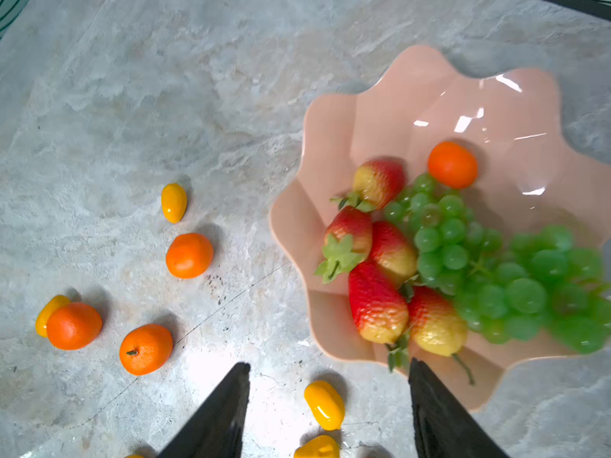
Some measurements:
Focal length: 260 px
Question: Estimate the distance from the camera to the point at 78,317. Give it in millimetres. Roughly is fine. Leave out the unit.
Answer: 274

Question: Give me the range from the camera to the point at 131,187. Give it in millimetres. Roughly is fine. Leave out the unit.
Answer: 319

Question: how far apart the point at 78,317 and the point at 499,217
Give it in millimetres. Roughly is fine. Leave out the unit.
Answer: 406

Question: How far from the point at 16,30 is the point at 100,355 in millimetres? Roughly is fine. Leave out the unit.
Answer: 444

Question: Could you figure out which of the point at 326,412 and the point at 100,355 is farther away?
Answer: point at 100,355

